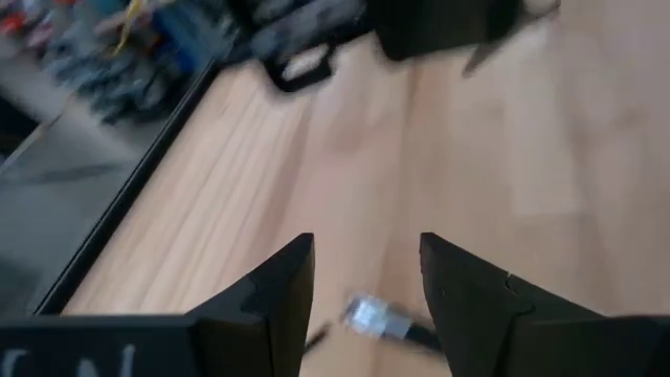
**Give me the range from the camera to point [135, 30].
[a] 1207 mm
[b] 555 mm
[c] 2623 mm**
[c]

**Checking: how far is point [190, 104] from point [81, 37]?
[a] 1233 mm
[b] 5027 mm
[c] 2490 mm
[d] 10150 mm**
[c]

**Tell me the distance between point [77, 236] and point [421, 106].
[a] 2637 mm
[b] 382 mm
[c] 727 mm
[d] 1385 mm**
[a]

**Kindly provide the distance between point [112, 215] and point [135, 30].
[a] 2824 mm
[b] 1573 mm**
[a]

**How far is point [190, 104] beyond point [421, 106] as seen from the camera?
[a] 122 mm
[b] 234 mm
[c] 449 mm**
[b]

